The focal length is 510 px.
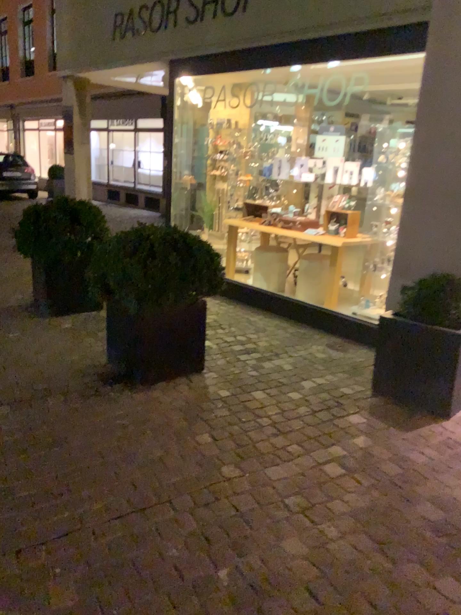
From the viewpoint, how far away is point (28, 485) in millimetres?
2205

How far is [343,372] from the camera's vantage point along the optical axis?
11.7 ft

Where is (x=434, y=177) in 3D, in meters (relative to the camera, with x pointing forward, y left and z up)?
(3.47, -1.40, 0.84)

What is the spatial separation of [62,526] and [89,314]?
9.32ft

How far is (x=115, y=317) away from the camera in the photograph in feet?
10.2

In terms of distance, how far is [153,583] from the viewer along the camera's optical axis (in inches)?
67.6

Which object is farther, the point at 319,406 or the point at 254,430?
the point at 319,406

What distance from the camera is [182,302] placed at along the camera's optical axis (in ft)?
10.2

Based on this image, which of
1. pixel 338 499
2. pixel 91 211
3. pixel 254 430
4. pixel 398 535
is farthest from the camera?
pixel 91 211

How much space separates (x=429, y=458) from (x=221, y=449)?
104 centimetres

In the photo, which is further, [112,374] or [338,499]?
[112,374]

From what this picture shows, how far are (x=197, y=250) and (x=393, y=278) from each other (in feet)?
5.08

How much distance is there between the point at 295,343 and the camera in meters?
4.14

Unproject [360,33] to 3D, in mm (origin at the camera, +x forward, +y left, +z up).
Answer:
(3779, -975, 1994)

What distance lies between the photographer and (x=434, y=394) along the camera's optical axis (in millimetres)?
2934

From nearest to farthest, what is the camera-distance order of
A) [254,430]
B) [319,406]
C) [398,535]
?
[398,535] → [254,430] → [319,406]

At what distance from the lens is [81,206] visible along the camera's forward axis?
4.46 meters

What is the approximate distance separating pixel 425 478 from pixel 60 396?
2.06 meters

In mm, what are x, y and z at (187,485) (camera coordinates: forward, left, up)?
(2248, 188, -820)

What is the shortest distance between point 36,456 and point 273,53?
3705mm

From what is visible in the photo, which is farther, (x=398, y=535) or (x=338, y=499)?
(x=338, y=499)

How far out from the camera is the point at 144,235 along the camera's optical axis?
311cm

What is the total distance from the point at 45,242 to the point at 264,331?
202 cm
